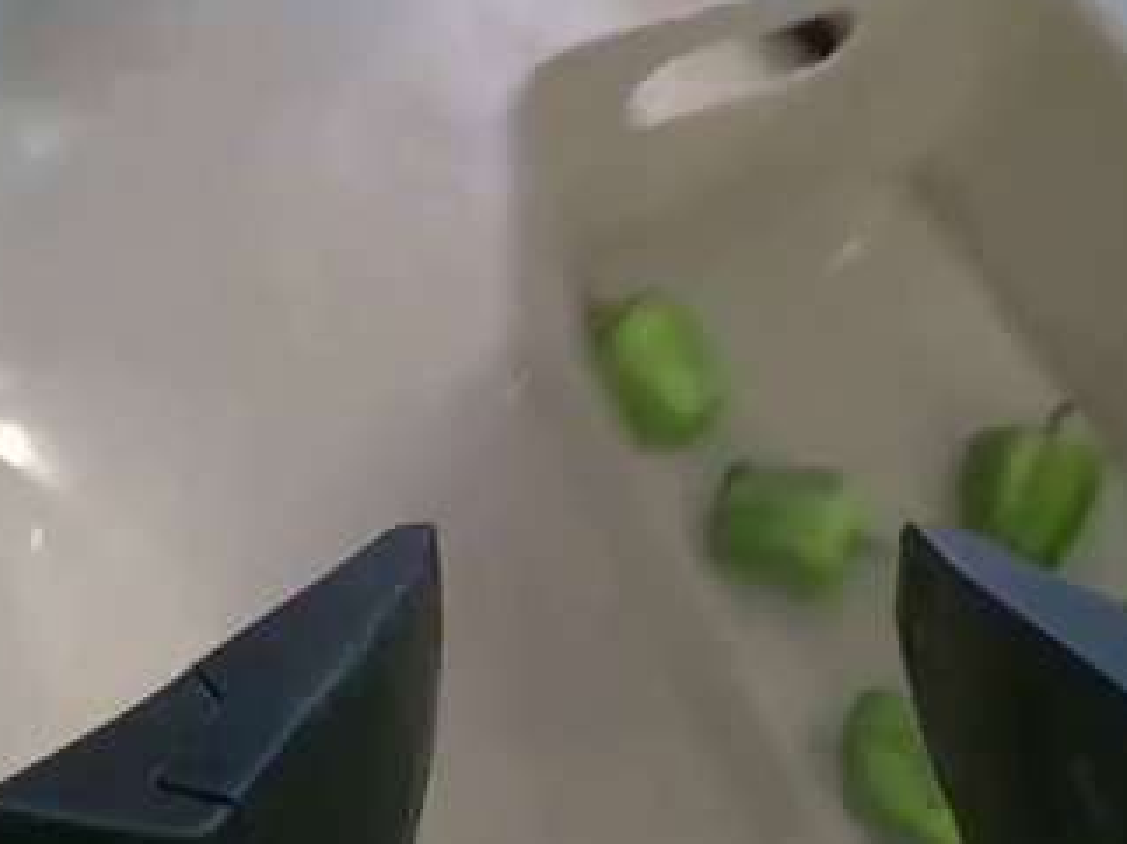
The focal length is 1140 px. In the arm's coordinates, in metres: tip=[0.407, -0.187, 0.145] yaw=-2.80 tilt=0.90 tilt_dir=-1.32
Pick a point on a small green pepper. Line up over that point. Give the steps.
Small green pepper: at (1034, 464)
Going straight down, the gripper lands at: (558, 825)
Gap right in the image ≈ 0.104 m
Gap up in the image ≈ 0.074 m
Image right, in the arm's axes = (cos(yaw), sin(yaw)) = (cos(-2.80), sin(-2.80)) = (-0.942, -0.335)
Image up, in the arm's axes = (-sin(yaw), cos(yaw)) = (0.335, -0.942)
Move = gap right × image right + gap up × image up = 0.104 × (-0.942, -0.335) + 0.074 × (0.335, -0.942) = (-0.073, -0.105) m
Target = tip + move = (0.407, -0.187) + (-0.073, -0.105) = (0.334, -0.292) m
Length of the move = √((-0.073)² + (-0.105)²) = 0.128 m
Lined up before moving (within 0.02 m)? 0.128 ≥ 0.02, so no
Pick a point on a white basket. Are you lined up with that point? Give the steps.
White basket: at (964, 246)
Going straight down, the gripper lands at: (558, 825)
Gap right in the image ≈ 0.106 m
Gap up in the image ≈ 0.145 m
Image right, in the arm's axes = (cos(yaw), sin(yaw)) = (cos(-2.80), sin(-2.80)) = (-0.942, -0.335)
Image up, in the arm's axes = (-sin(yaw), cos(yaw)) = (0.335, -0.942)
Move = gap right × image right + gap up × image up = 0.106 × (-0.942, -0.335) + 0.145 × (0.335, -0.942) = (-0.051, -0.172) m
Target = tip + move = (0.407, -0.187) + (-0.051, -0.172) = (0.356, -0.359) m
Length of the move = √((-0.051)² + (-0.172)²) = 0.179 m
Lined up (within 0.02 m)? 0.179 ≥ 0.02, so no
